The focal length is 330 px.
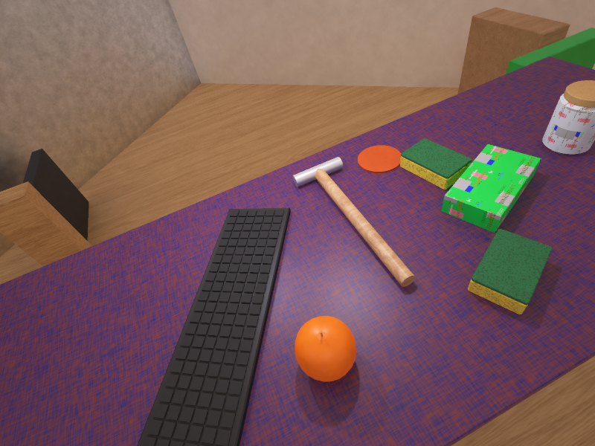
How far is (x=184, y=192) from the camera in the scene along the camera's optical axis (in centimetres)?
234.7

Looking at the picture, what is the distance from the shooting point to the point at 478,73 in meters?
2.113

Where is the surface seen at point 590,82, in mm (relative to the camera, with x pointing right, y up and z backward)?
(532, 255, -599)

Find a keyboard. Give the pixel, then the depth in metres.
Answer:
(221, 337), 0.496 metres

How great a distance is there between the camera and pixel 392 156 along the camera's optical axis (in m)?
0.729

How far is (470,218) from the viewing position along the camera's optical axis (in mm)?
569

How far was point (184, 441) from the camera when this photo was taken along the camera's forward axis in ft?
1.343

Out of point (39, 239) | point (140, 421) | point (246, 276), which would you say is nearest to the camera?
point (140, 421)

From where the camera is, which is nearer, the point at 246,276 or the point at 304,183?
the point at 246,276

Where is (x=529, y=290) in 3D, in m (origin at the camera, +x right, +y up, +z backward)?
(0.310, -0.090, -0.443)

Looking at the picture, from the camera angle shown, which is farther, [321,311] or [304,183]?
[304,183]

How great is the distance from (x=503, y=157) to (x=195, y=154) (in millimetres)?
2421

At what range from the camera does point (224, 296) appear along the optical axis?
54.1 centimetres

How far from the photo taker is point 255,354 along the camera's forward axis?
468 mm

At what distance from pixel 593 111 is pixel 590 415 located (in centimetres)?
111.3

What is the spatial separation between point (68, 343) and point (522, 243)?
738 mm

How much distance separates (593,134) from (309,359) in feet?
2.142

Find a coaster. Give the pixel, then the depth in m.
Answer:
(379, 159), 0.730 m

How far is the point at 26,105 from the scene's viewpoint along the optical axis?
2203 mm

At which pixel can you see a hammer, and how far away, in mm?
(355, 218), 597 mm

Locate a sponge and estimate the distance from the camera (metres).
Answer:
[510,270], 0.467 metres
